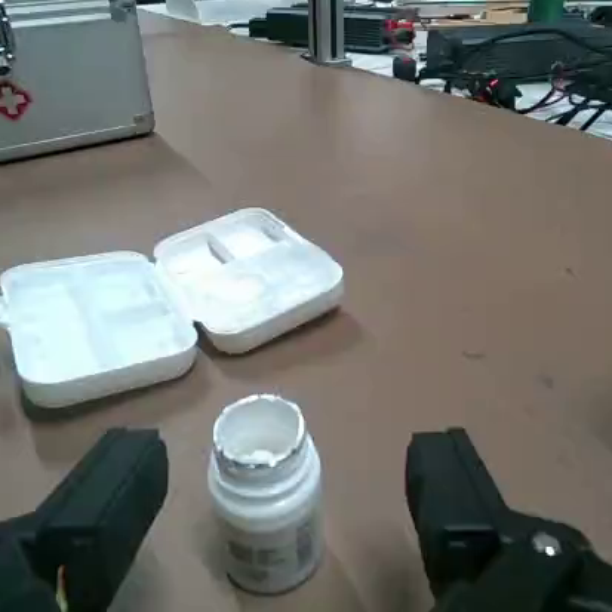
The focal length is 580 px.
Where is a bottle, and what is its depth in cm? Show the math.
Pixel: (265, 463)
Edges: (214, 505), (320, 483)
Apparent size = sqrt((320 - 214)^2 + (505 - 483)^2) = 108 px
Real size: about 3.0 cm
Distance = focal length * real size / apparent size = 580 * 3.0 / 108 = 16.1 cm
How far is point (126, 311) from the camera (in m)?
0.281
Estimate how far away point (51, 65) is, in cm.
49.2
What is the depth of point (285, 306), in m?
0.273
